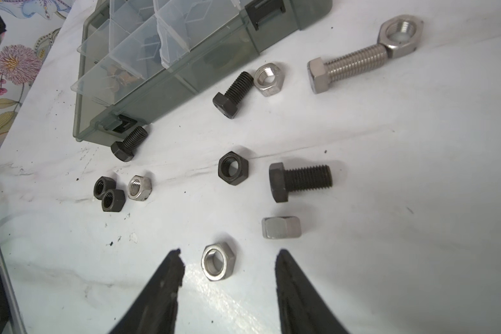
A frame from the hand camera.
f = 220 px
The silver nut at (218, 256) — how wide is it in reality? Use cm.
about 2.8 cm
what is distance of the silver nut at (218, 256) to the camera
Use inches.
about 6.9 in
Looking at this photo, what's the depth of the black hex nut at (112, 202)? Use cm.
about 23.8 cm
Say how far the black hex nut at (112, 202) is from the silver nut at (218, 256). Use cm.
about 13.6 cm
